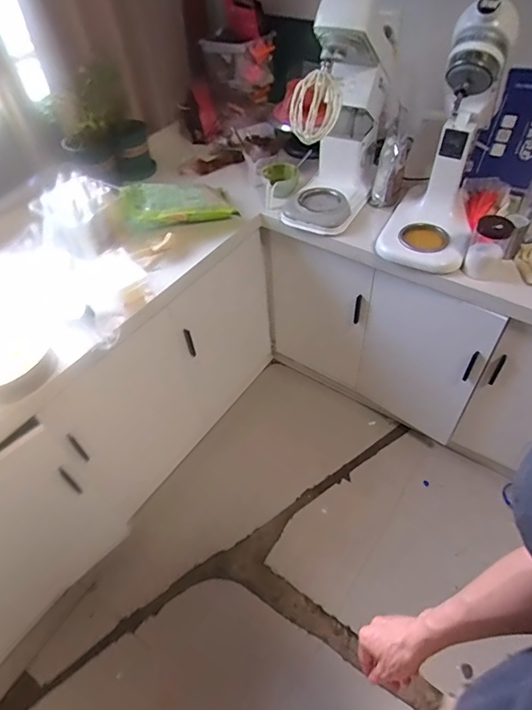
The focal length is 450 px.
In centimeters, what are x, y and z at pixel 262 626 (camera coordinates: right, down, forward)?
(-1.0, 83.9, 137.7)

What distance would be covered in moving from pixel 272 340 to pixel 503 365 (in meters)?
0.931

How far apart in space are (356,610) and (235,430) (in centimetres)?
76.4

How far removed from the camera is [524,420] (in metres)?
1.342

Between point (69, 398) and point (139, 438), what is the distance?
299mm

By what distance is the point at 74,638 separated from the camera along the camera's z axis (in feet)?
4.541

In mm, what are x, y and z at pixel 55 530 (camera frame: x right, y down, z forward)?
(-738, 616, 1575)

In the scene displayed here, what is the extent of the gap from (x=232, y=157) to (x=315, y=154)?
0.305 m

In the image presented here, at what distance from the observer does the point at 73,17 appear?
4.419 ft

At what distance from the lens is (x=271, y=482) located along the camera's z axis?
1.795 meters

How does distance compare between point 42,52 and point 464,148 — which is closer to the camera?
point 464,148

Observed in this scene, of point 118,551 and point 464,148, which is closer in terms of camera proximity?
point 464,148

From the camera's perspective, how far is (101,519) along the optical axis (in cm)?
164.2

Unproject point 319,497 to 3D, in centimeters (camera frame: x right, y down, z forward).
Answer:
(19.5, 51.9, 162.4)

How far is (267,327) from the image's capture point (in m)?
1.823

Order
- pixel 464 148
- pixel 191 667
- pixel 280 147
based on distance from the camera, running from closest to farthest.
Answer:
pixel 464 148 → pixel 191 667 → pixel 280 147

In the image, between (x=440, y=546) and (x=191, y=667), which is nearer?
(x=191, y=667)

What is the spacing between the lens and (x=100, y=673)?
4.396 feet

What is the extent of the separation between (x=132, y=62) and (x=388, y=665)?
181.7 cm

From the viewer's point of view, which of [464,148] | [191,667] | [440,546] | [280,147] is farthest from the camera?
[280,147]

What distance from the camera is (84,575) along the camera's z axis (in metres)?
1.552

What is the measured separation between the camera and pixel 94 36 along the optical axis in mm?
1396

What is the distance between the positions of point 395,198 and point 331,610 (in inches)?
51.12
